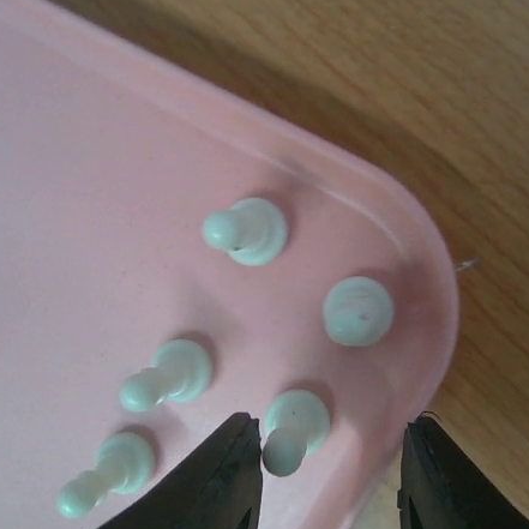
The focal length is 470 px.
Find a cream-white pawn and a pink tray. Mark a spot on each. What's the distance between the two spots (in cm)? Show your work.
Cream-white pawn: at (296, 422), depth ≈ 11.1 cm
Pink tray: at (94, 155), depth ≈ 12.2 cm
Difference in the image plane ≈ 8.5 cm
Depth difference = 12.2 - 11.1 = 1.1 cm
Total distance = √(difference in the image plane² + depth difference²) = √(8.5² + 1.1²) = 8.6 cm
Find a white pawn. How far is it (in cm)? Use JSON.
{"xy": [122, 470], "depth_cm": 12.0}
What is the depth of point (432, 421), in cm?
8.6
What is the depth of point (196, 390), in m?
0.119
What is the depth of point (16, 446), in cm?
13.4
